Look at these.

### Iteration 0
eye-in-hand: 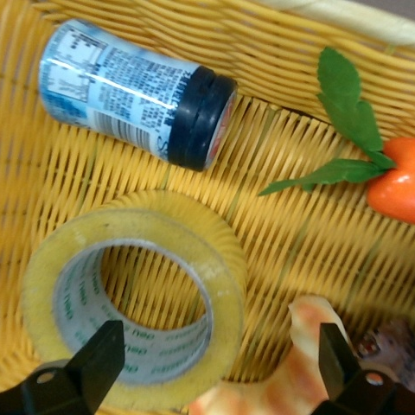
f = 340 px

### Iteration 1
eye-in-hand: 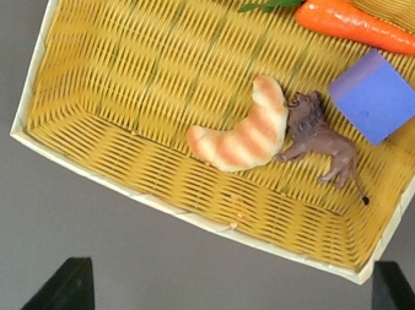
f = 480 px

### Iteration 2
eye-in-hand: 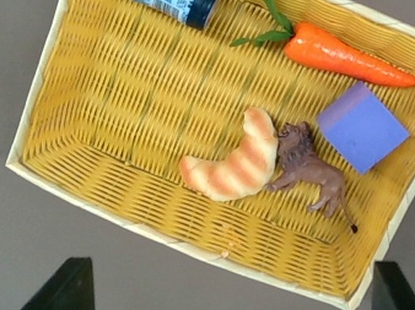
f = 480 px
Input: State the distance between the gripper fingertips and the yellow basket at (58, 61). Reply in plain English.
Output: My estimate: 0.366 meters.
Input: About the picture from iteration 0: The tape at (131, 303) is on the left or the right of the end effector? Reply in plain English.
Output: Left, judging by the image.
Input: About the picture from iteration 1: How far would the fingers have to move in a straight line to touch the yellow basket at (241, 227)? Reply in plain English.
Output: It's 0.319 meters.
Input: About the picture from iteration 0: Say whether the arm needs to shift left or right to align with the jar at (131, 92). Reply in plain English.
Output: Left, as far as I can tell.
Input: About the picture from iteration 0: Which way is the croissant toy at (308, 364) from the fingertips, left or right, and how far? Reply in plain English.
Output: 0.046 meters right, roughly.
